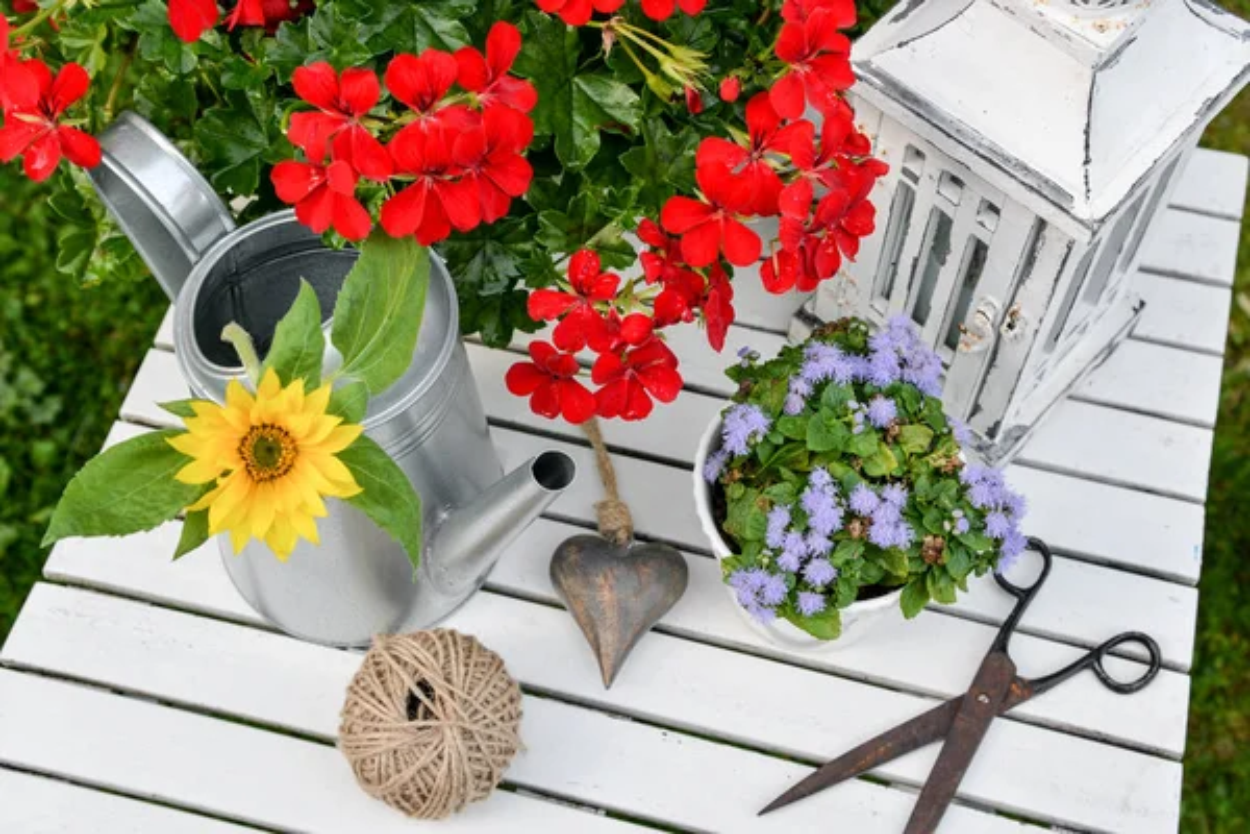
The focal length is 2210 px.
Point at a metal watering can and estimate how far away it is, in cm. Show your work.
Pixel: (396, 418)
Opposite edges: (121, 117), (467, 597)
Span in the image = sqrt((467 - 121)^2 + (597 - 117)^2) = 592 px
True span: about 26.3 cm
Distance = focal length * true span / span in the image = 2210 * 26.3 / 592 = 98.2 cm
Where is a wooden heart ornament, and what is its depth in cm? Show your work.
Pixel: (617, 593)
Opposite edges: (605, 687), (630, 543)
Span in the image = sqrt((630 - 605)^2 + (687 - 543)^2) = 146 px
True span: about 6.9 cm
Distance = focal length * true span / span in the image = 2210 * 6.9 / 146 = 104.4 cm
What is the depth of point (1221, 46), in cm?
95.4
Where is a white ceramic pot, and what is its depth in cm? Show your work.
Pixel: (782, 628)
Opposite edges: (694, 457), (851, 643)
Span in the image = sqrt((851 - 694)^2 + (643 - 457)^2) = 243 px
True span: about 11.4 cm
Distance = focal length * true span / span in the image = 2210 * 11.4 / 243 = 103.7 cm
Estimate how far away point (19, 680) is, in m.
1.06
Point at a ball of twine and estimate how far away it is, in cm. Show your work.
Pixel: (430, 722)
Opposite edges: (403, 812), (457, 632)
Span in the image = sqrt((457 - 403)^2 + (812 - 632)^2) = 188 px
True span: about 8.3 cm
Distance = focal length * true span / span in the image = 2210 * 8.3 / 188 = 97.6 cm
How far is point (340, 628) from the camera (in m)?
1.06
